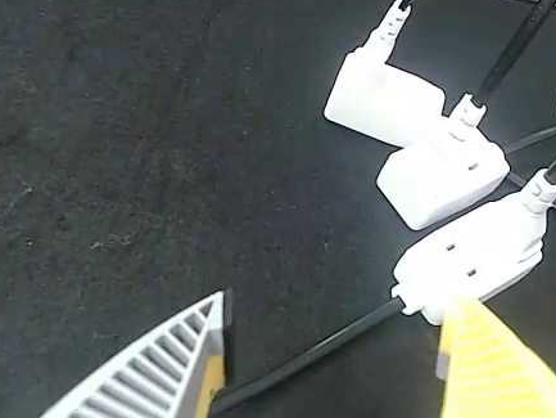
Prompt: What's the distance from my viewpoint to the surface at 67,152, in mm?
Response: 230 mm

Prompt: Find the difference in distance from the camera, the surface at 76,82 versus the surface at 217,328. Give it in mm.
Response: 138 mm

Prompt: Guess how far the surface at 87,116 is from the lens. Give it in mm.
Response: 241 mm

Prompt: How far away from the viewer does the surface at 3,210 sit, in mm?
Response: 213 mm

